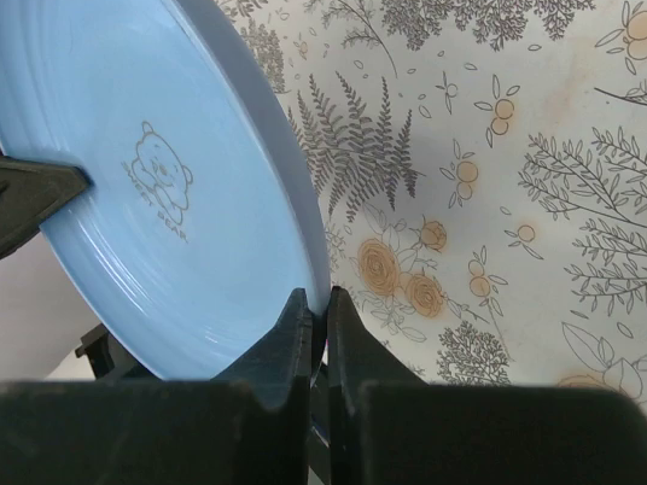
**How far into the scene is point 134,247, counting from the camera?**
~0.224 m

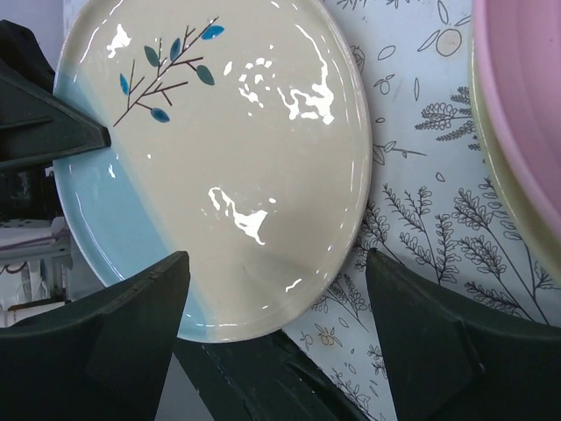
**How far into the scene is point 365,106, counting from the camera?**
~0.143 m

